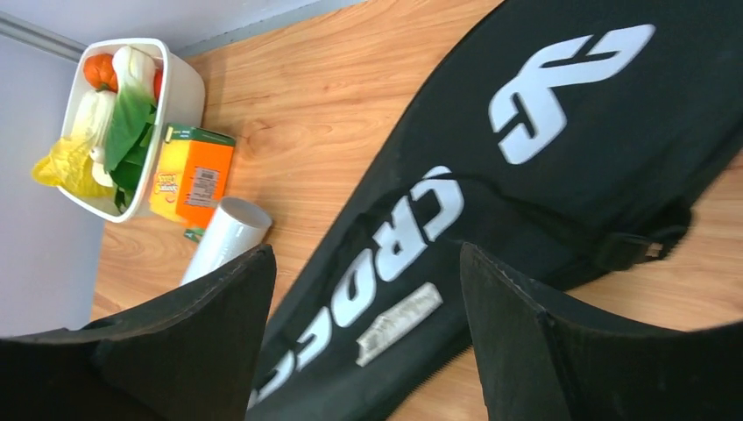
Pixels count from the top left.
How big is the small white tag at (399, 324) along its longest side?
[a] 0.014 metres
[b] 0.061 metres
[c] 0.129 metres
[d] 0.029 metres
[b]
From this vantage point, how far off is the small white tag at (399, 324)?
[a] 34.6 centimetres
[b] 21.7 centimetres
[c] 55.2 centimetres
[b]
